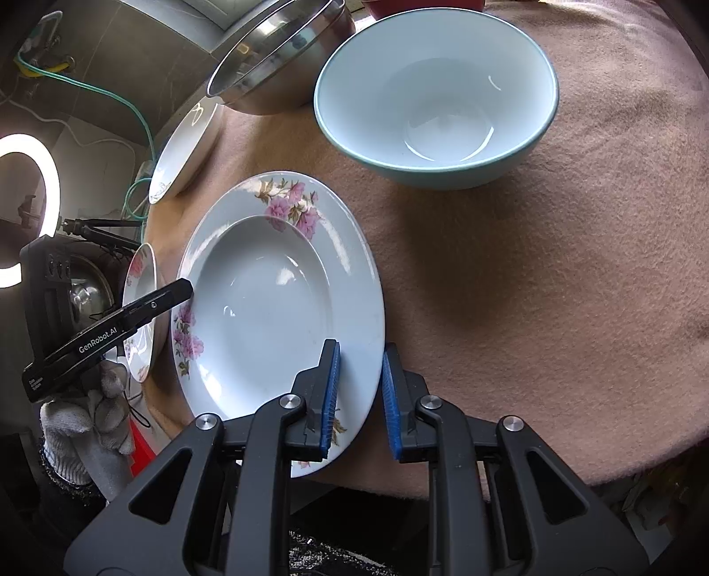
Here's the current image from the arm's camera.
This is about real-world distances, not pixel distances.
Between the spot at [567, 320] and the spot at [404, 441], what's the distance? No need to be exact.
About 9 cm, straight-line.

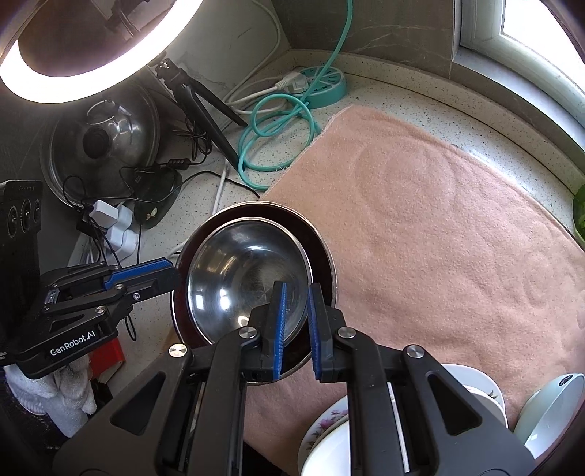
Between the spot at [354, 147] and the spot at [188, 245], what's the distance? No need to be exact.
About 21 cm, straight-line.

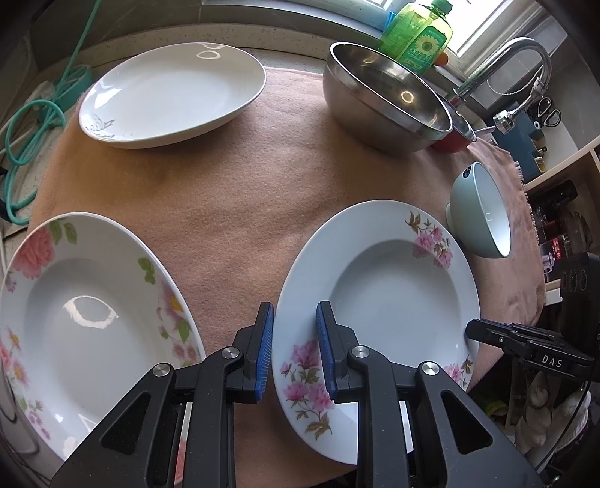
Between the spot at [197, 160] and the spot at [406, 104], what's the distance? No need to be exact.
About 23 cm, straight-line.

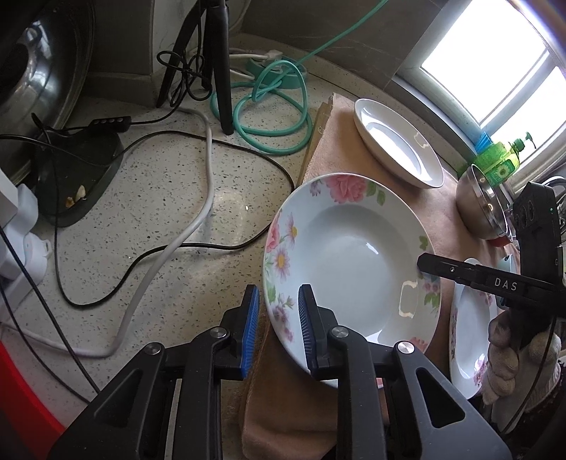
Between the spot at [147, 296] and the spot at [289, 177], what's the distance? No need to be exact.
About 19 cm, straight-line.

